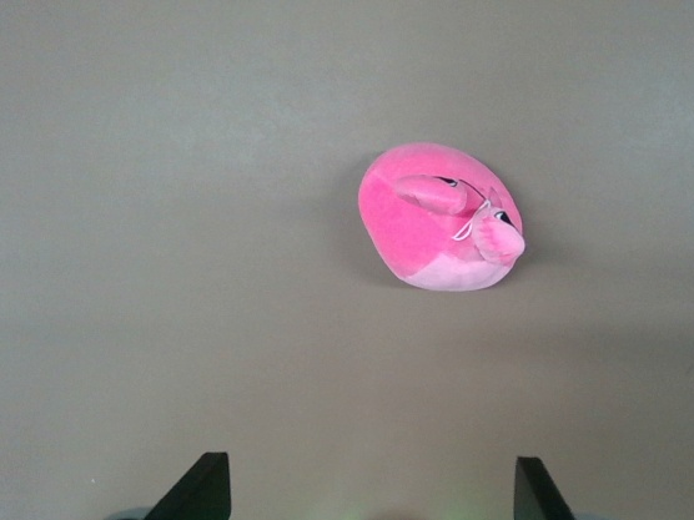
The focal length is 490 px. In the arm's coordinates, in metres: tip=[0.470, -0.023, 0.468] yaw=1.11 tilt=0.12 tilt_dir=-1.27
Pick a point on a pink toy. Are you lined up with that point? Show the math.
Pink toy: at (442, 221)
Going straight down, the gripper lands at: (426, 294)
Offset right in the picture ≈ 0.021 m
Offset up in the picture ≈ 0.088 m
Picture right, in the arm's axes = (cos(yaw), sin(yaw)) = (cos(1.11), sin(1.11)) = (0.445, 0.896)
Picture up, in the arm's axes = (-sin(yaw), cos(yaw)) = (-0.896, 0.445)
Move = offset right × picture right + offset up × picture up = 0.021 × (0.445, 0.896) + 0.088 × (-0.896, 0.445) = (-0.070, 0.058) m
New position = tip + move = (0.470, -0.023) + (-0.070, 0.058) = (0.400, 0.035) m
Distance to move = √((-0.070)² + 0.058²) = 0.091 m
Lined up (within 0.02 m)? 0.091 ≥ 0.02, so no
